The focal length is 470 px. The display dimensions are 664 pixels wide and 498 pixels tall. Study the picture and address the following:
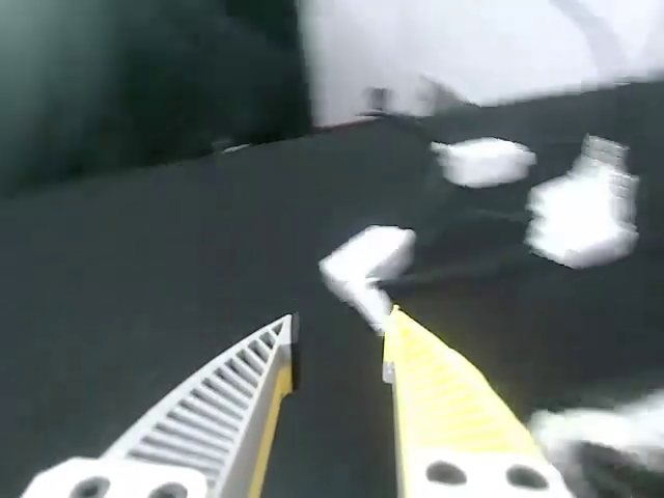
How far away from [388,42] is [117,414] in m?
1.29

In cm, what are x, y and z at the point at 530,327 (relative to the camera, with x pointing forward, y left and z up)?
(28.3, -12.5, -5.1)

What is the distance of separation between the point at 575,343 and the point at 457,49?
3.530ft

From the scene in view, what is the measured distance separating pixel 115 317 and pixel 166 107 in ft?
0.81

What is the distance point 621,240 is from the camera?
0.33 metres

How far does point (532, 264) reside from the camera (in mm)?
322

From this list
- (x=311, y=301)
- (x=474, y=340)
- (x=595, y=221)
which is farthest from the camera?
(x=595, y=221)

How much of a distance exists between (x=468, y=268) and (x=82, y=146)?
367 millimetres

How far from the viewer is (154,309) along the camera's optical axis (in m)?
0.31

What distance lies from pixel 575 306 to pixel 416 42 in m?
1.13

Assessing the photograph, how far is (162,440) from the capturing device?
0.08 meters

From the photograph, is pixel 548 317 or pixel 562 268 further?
pixel 562 268

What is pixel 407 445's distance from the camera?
81 mm

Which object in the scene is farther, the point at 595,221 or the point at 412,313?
the point at 595,221

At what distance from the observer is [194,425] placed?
86 mm

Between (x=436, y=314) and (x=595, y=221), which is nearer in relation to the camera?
(x=436, y=314)

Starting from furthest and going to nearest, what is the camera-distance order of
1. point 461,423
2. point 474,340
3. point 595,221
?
point 595,221, point 474,340, point 461,423

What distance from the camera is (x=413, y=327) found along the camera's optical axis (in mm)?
118

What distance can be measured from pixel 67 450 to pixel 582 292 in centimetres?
30.9

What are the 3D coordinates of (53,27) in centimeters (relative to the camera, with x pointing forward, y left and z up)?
(38.5, 21.8, 17.5)

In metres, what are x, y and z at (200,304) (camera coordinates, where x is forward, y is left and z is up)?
(0.309, 0.079, -0.040)

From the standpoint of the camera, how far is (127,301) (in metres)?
0.32

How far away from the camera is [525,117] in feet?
1.56
